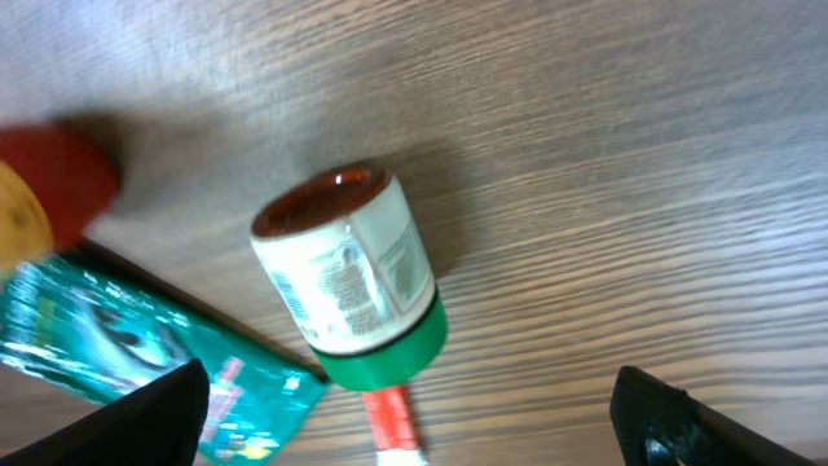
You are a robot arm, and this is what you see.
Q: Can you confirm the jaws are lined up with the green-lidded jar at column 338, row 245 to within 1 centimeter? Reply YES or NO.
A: NO.
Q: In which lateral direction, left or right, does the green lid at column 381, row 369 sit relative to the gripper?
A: Left.
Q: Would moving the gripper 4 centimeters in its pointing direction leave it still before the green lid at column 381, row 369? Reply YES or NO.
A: YES.
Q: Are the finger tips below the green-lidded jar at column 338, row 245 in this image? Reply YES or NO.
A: YES.
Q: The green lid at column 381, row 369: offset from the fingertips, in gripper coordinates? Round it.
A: Left by 1 centimeter, then down by 5 centimeters, then forward by 6 centimeters.
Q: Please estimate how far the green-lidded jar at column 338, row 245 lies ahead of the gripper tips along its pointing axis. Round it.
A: Approximately 6 centimeters.
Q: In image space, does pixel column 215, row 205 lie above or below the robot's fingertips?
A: In the picture, pixel column 215, row 205 is above the robot's fingertips.
